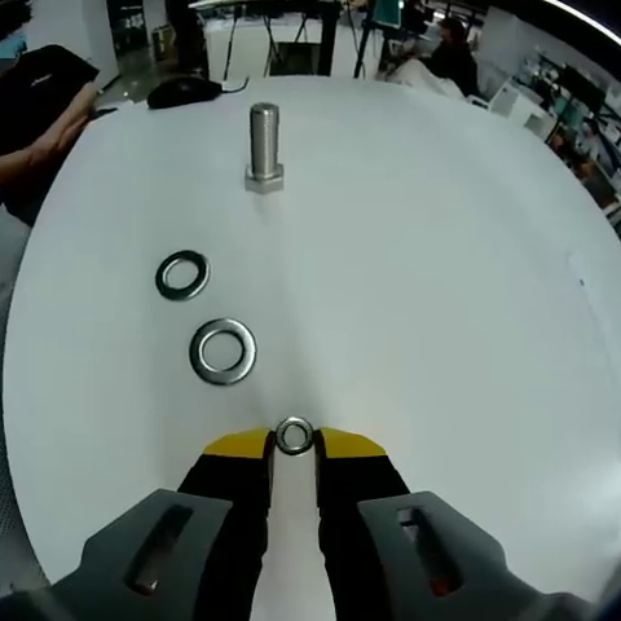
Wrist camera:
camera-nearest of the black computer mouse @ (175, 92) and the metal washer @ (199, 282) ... The metal washer.
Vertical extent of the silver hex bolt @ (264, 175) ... 70 mm.
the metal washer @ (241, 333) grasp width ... 37 mm.
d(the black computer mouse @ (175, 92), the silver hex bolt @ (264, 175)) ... 258 mm.
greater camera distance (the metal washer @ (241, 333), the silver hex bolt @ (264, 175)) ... The silver hex bolt.
